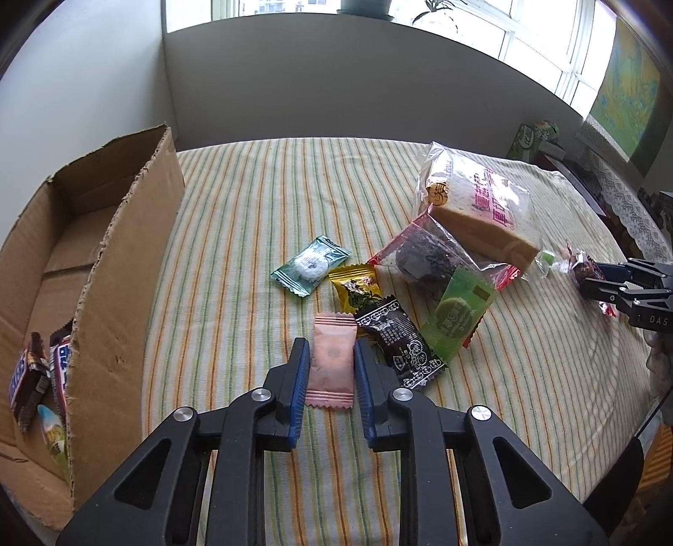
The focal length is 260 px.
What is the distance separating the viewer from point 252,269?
5.86 inches

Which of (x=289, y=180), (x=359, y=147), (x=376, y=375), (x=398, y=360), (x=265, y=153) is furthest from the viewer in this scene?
(x=359, y=147)

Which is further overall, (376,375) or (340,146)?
(340,146)

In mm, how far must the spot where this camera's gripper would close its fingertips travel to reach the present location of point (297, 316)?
23

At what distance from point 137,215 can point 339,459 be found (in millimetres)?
152

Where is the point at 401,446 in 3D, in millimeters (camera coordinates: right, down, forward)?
(21, 51, 65)

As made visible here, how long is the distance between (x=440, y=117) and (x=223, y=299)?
2.549 feet

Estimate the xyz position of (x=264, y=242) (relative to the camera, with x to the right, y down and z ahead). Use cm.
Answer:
(-4.3, -2.4, 16.3)

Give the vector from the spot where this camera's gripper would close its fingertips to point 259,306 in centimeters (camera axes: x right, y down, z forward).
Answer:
(-3.9, -2.0, 0.4)

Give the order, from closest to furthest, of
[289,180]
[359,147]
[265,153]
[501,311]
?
[501,311] → [289,180] → [265,153] → [359,147]

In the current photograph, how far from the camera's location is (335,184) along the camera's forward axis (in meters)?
0.205

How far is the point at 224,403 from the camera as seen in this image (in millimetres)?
102

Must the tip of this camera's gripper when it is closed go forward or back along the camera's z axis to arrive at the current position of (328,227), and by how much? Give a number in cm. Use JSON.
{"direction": "forward", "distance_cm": 4.4}

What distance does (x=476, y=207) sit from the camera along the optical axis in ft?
0.499

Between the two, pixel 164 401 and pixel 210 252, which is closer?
pixel 164 401

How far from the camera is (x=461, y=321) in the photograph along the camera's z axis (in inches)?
4.53

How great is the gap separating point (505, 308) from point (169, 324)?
0.211 m

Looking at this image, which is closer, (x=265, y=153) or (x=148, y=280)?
(x=148, y=280)

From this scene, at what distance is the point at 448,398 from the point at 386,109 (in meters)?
0.707

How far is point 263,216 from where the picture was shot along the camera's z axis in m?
0.176

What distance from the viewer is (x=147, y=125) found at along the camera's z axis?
1.220ft

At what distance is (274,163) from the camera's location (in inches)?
8.56

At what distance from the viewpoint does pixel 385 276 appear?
0.153m

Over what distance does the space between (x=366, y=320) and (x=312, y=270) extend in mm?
43

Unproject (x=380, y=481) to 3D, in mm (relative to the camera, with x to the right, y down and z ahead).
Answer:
(22, 90, 87)

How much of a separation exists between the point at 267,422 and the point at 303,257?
10.1 centimetres

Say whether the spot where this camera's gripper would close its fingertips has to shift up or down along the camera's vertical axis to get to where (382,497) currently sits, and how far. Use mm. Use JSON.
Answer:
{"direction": "down", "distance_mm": 61}
